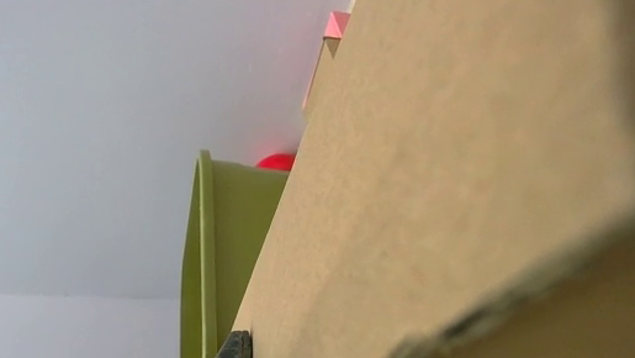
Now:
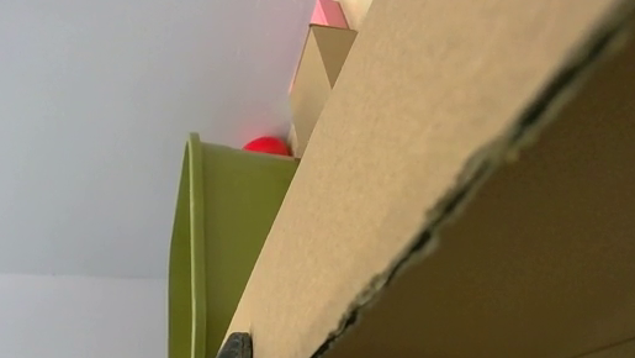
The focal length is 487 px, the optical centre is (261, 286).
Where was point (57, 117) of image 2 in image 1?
[66, 136]
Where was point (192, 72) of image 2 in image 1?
[204, 88]
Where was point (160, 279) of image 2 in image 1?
[172, 299]
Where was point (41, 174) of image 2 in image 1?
[51, 194]
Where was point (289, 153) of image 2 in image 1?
hidden
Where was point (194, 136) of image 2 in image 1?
[204, 153]
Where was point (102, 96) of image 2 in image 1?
[112, 115]
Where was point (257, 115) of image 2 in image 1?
[269, 132]
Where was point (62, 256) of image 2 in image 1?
[72, 276]
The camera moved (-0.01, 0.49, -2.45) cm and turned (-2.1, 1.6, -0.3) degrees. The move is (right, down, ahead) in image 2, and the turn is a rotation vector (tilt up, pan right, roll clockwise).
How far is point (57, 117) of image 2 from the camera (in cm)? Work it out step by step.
Match in image 1: (66, 136)
Lens distortion: small
Without the rotation = (66, 136) rotated by (2.1, -1.6, 0.3) degrees = (48, 113)
Shift in x = 48 − 57 = -9 px, too small to triangulate
Estimated depth ≈ 66.6 cm
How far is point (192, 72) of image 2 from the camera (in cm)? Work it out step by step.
Match in image 1: (204, 88)
Lens distortion: small
Without the rotation = (204, 88) rotated by (2.1, -1.6, 0.3) degrees = (190, 66)
Shift in y = 66 − 72 = -6 px, too small to triangulate
Estimated depth ≈ 63.6 cm
